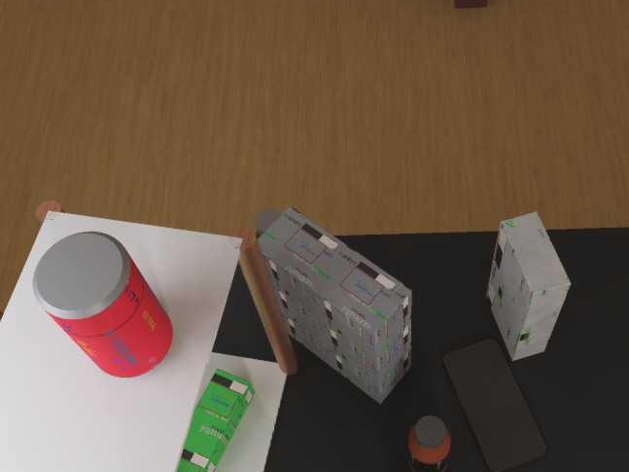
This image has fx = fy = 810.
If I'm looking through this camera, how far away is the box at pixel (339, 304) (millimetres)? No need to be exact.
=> The box at pixel (339, 304) sits about 764 mm away.
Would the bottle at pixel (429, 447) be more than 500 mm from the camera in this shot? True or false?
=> True
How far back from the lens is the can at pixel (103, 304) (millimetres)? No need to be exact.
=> Maybe 540 mm.
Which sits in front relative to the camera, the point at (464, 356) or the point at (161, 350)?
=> The point at (161, 350) is closest.
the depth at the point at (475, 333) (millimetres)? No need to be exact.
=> Roughly 957 mm.
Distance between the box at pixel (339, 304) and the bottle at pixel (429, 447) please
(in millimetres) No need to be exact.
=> The distance is about 171 mm.
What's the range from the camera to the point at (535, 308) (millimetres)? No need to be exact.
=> Somewhere near 813 mm.
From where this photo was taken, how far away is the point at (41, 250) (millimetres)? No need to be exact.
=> 709 mm.
